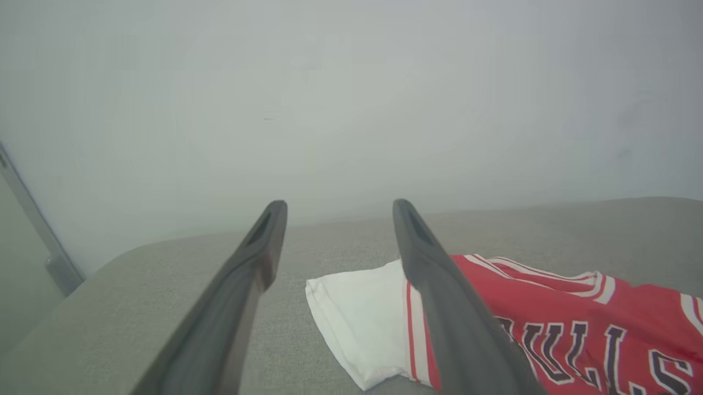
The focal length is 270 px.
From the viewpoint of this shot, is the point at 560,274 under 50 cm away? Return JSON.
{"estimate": true}
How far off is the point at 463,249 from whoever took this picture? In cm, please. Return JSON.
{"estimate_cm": 36.5}
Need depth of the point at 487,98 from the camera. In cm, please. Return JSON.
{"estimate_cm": 56.5}
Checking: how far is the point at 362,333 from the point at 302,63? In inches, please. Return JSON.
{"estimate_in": 18.9}
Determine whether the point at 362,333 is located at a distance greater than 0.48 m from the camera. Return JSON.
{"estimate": false}
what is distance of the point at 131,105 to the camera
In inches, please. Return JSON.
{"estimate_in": 21.2}
